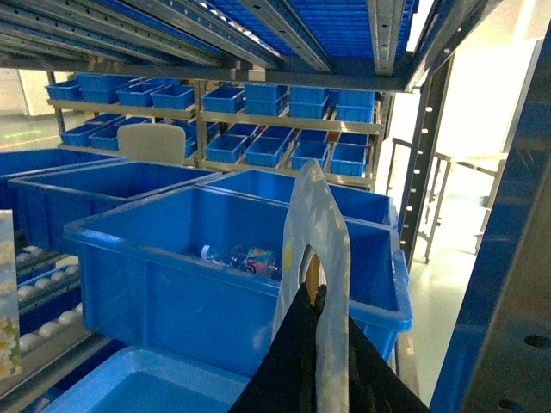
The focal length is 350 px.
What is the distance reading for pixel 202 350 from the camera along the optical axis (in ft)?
1.54

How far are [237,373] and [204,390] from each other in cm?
4.8

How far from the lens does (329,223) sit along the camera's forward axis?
0.09 meters

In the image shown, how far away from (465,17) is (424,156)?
417 mm

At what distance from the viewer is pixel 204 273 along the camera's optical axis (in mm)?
425

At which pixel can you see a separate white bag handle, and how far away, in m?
[314,233], 0.099 m

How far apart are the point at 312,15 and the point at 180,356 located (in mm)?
606

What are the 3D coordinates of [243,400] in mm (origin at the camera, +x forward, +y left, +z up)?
(60, 6, -33)

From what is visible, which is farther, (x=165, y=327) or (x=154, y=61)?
(x=154, y=61)

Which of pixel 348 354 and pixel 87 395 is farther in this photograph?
pixel 87 395

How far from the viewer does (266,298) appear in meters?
0.41

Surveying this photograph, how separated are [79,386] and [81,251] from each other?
0.17 metres

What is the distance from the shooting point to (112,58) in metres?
1.01

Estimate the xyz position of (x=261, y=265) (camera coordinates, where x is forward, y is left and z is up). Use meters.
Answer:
(0.703, 0.039, -0.108)

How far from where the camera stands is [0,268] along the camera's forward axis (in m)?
0.34

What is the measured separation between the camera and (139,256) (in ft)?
1.47

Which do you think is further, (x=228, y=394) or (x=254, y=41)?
(x=254, y=41)

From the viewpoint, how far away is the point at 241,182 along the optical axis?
1.00 metres
